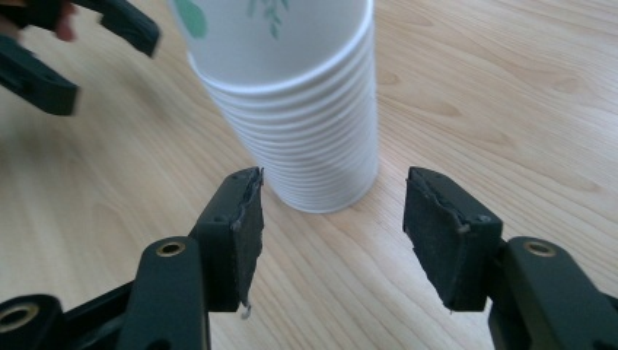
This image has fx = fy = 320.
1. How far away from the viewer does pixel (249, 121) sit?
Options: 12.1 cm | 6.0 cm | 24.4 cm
12.1 cm
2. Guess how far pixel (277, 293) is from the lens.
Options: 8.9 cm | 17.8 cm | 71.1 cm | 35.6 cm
17.8 cm
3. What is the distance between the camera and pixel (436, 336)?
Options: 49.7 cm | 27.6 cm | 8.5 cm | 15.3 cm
15.3 cm
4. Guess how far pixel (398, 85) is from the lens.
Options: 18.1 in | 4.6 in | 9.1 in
9.1 in
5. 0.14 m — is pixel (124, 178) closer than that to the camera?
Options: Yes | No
No
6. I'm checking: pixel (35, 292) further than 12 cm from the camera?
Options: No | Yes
Yes
